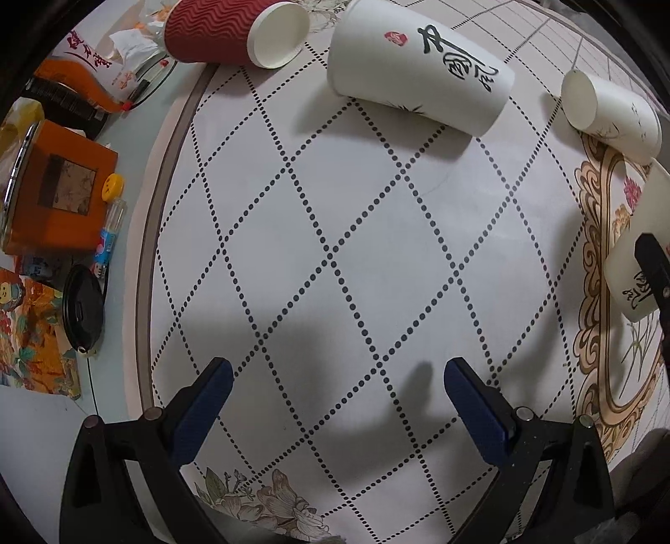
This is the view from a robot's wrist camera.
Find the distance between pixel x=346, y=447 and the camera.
12.9cm
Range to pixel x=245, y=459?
13.9cm
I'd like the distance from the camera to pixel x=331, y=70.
9.5cm
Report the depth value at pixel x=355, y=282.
13.1cm
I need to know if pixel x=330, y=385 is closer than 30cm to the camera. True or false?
true
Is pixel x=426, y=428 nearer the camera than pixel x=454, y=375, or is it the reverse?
pixel x=454, y=375
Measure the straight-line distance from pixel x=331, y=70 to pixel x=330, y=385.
16.4cm
